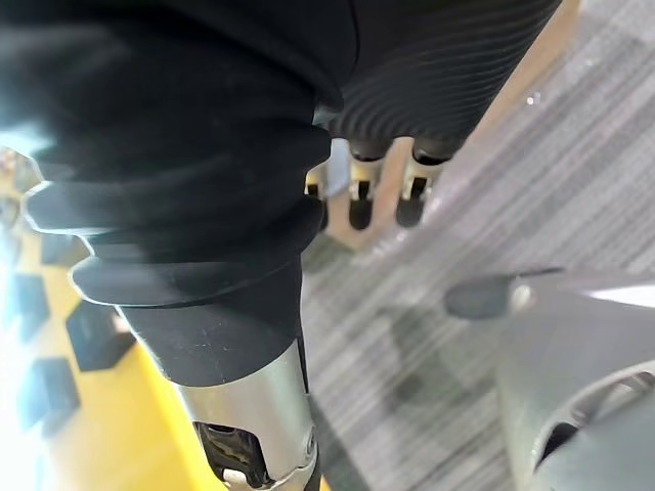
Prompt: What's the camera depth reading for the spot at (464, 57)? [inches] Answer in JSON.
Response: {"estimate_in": 2.5}

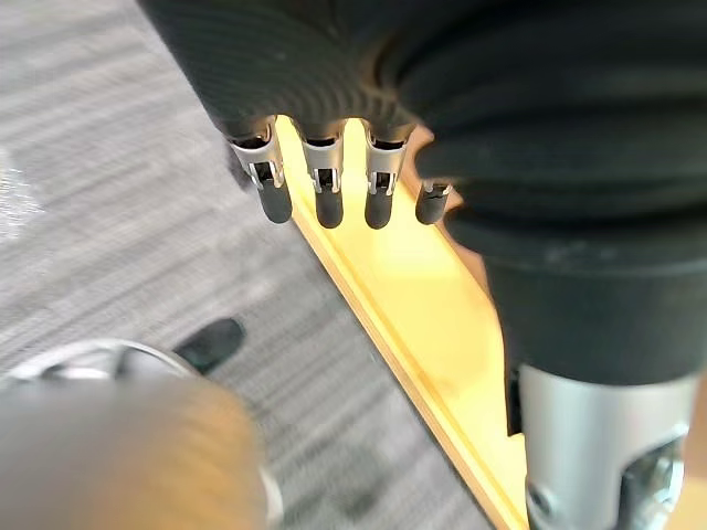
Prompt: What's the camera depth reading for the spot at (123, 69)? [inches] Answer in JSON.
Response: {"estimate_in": 22.7}

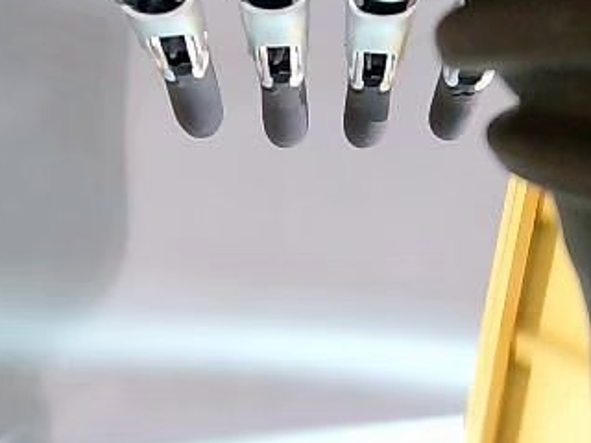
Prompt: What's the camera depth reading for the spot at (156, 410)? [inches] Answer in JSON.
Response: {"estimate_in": 28.7}

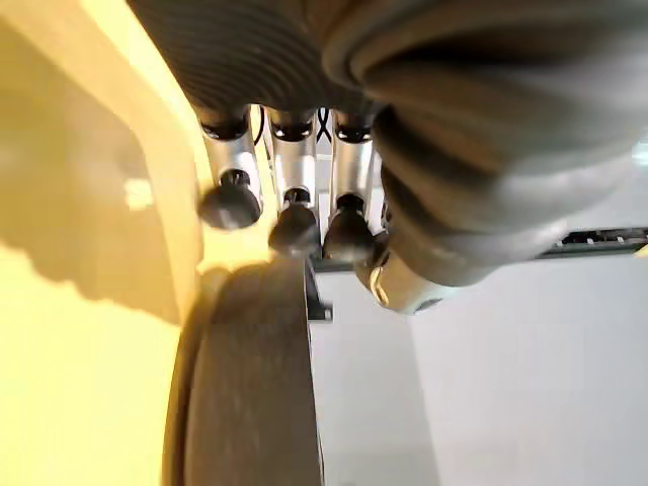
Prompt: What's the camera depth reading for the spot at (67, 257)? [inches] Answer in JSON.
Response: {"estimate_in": 3.4}

